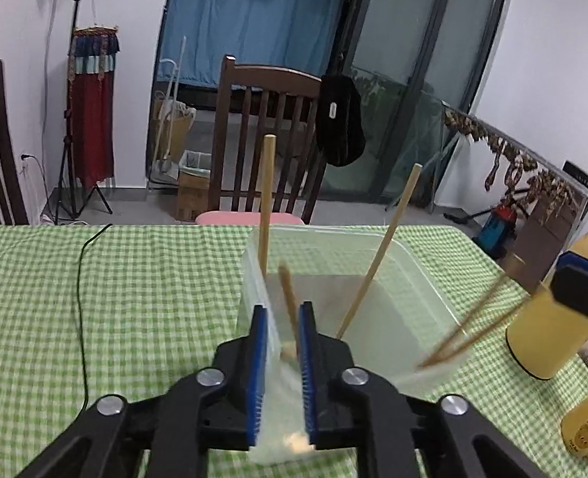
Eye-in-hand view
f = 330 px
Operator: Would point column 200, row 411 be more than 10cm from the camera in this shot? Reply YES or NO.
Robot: NO.
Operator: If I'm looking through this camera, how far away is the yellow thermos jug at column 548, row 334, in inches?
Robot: About 15.3in.
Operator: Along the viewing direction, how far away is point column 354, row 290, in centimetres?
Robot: About 28.9cm.
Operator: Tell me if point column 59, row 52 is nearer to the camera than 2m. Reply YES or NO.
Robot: YES.
